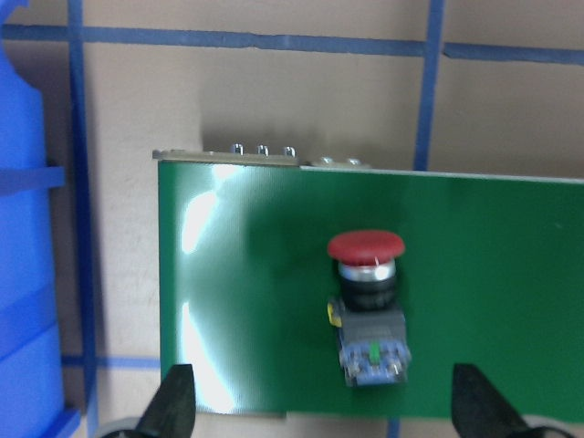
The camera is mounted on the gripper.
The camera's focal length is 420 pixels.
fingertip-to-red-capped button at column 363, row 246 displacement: Right 2.5 centimeters / up 3.5 centimeters / forward 7.7 centimeters.
